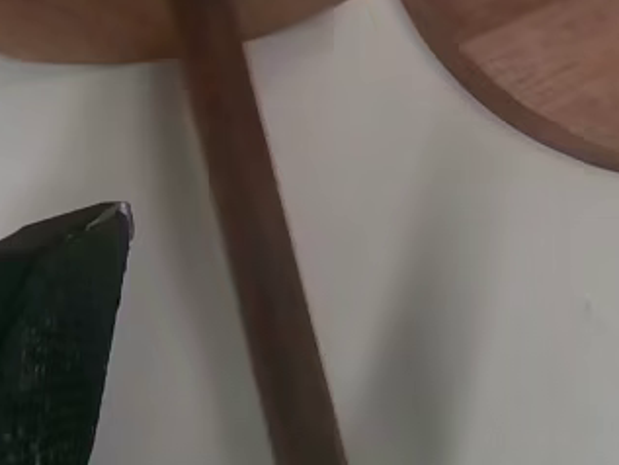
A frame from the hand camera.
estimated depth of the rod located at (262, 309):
130 mm
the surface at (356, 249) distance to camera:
171 mm
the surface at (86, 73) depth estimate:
175 mm
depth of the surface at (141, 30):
156 mm
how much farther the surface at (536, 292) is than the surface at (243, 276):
40 mm
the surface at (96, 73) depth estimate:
175 mm
